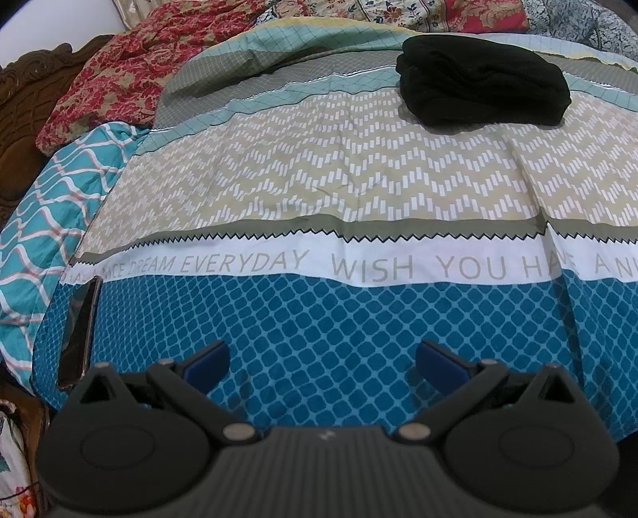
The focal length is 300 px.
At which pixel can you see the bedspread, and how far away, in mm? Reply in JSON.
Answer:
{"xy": [319, 187], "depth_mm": 284}

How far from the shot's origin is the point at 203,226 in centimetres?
31.1

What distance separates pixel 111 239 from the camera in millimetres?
385

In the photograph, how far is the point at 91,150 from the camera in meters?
0.49

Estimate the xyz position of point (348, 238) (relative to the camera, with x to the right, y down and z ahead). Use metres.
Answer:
(0.018, -0.032, 0.255)

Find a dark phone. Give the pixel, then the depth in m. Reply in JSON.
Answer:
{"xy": [79, 338], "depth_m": 0.289}

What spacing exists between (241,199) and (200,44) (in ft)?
2.49

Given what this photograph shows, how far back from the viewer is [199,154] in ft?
1.42

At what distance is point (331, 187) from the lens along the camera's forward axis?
0.28 meters

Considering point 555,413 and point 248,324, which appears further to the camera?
point 248,324

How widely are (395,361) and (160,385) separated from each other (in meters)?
0.15

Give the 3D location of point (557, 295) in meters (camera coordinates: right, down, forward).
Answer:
(0.171, 0.015, 0.174)

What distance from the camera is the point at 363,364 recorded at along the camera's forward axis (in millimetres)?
191

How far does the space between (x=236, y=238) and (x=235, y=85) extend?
533mm

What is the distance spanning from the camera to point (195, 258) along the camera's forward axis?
0.940ft

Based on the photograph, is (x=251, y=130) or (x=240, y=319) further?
(x=251, y=130)

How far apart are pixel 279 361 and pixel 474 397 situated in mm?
154

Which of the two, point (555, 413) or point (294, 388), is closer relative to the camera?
point (555, 413)

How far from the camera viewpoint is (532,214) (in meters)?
0.21

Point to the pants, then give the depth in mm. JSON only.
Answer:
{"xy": [485, 79], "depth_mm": 258}
